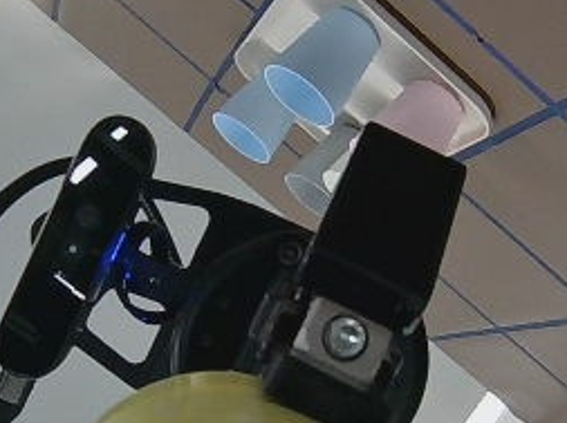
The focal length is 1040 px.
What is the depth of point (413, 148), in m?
0.242
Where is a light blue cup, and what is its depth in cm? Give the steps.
Pixel: (312, 79)
Endpoints: (290, 109), (351, 12)
Size in pixels = √((351 − 290)² + (109 − 12)²) = 115 px
True size ≈ 9.9 cm
Distance from the camera = focal length × true size ÷ size in pixels = 1040 × 9.9 ÷ 115 = 89.5 cm
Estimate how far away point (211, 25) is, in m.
1.134
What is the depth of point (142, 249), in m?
0.333
